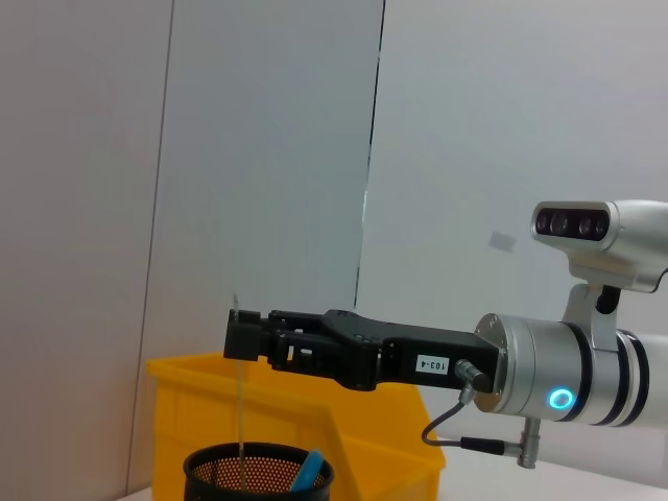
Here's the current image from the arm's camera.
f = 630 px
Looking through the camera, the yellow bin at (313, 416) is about 448 mm away.
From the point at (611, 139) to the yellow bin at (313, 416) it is 553 mm.
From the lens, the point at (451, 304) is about 865 mm away.
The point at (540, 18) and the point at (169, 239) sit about 567 mm from each other.
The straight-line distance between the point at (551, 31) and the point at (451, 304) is 376 mm.
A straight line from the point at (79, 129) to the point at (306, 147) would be 333 mm long.
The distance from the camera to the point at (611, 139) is 784 mm.
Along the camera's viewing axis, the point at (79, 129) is 497 mm out.
